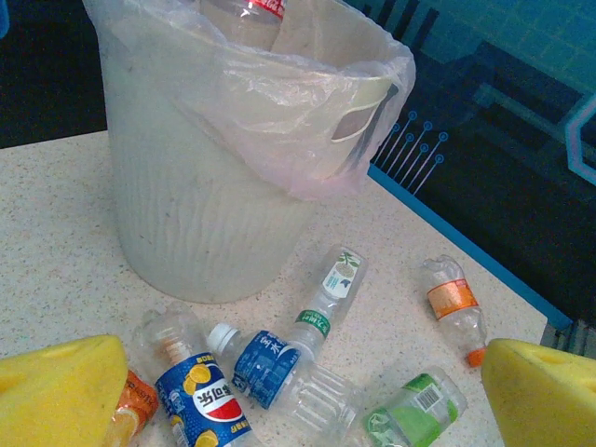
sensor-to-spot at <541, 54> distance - 54.3 centimetres.
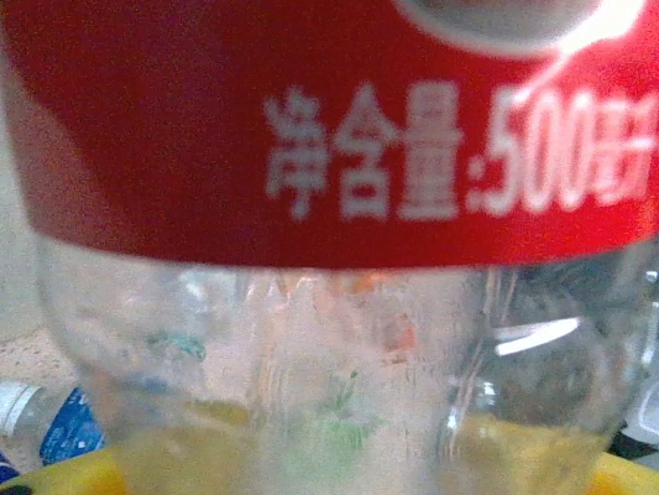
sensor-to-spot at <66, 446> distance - 26.7 centimetres.
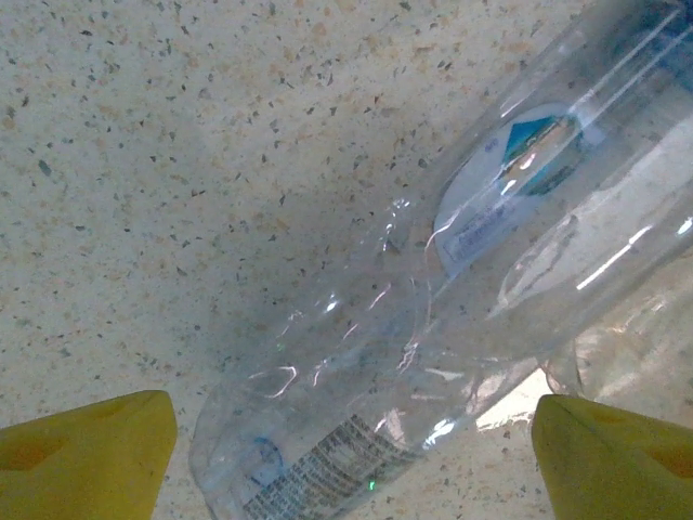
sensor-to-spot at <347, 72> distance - 12.6 centimetres.
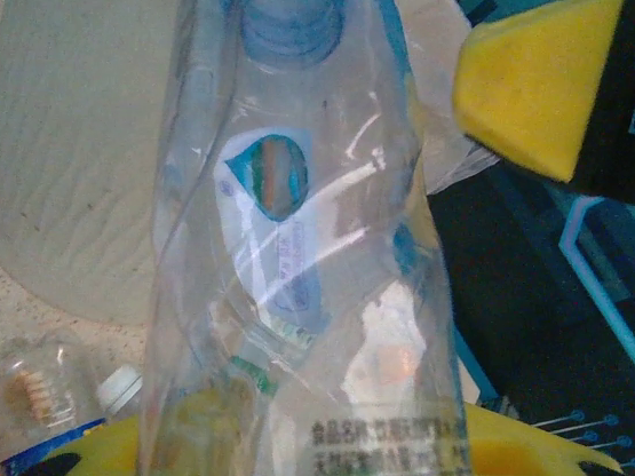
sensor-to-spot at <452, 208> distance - 69.5 centimetres.
